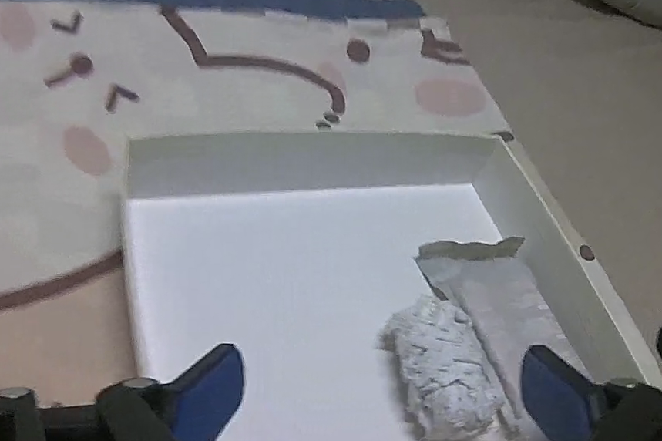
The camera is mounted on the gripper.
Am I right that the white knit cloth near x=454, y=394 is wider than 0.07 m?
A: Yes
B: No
B
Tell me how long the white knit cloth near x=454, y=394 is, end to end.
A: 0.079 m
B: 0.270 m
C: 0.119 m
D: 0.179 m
A
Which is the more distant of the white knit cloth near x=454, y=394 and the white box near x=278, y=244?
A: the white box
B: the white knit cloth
A
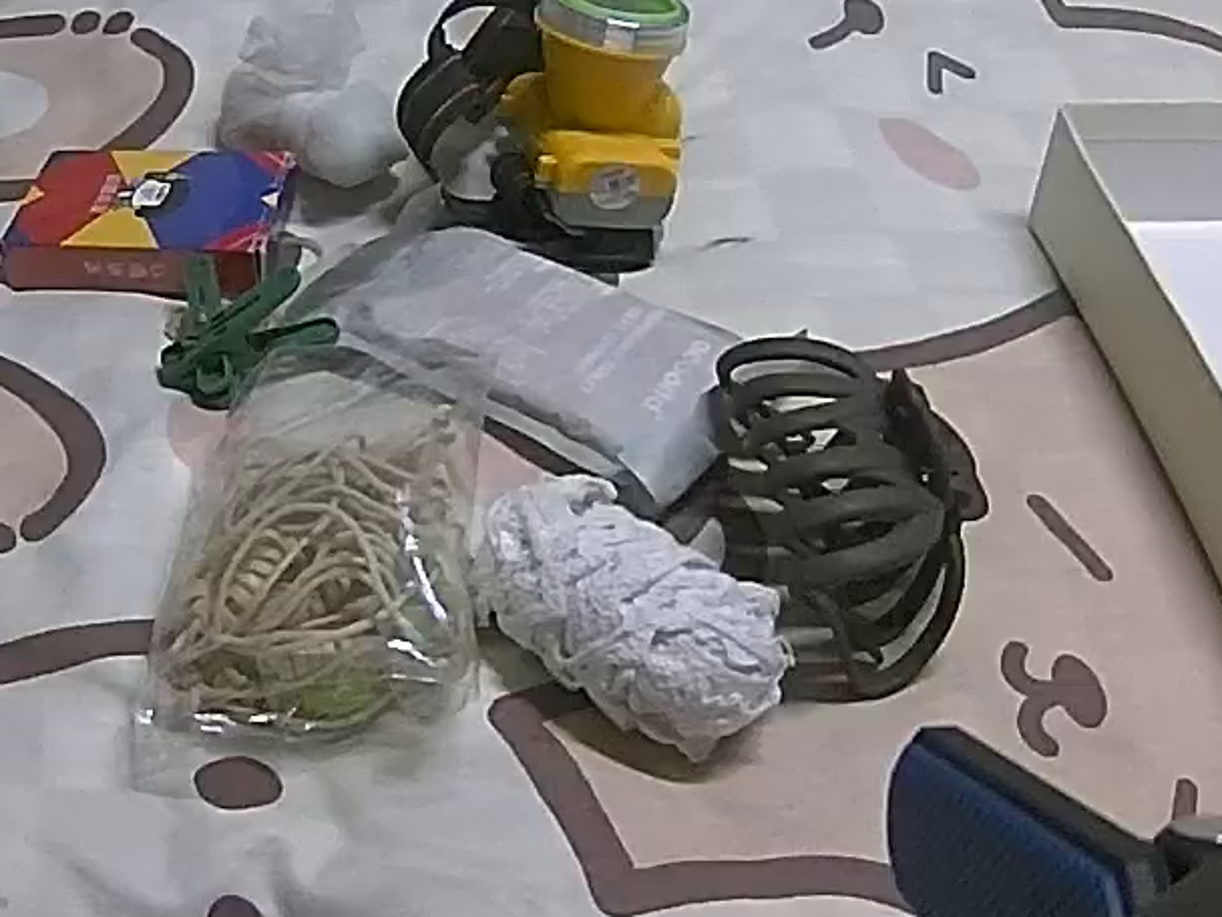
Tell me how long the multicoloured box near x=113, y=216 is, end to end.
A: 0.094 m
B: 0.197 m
A
